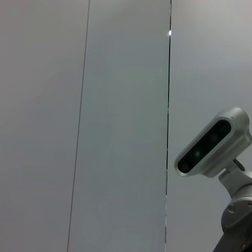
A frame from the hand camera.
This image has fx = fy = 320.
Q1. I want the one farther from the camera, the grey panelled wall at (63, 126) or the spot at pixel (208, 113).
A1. the spot at pixel (208, 113)

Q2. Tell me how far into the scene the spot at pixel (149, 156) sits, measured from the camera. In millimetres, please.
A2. 847 mm

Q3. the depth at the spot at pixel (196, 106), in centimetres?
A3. 88.6 cm

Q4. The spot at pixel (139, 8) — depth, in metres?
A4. 0.853 m

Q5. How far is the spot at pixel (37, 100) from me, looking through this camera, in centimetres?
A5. 57.0 cm

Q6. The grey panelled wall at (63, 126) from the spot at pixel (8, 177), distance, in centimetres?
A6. 14.6 cm

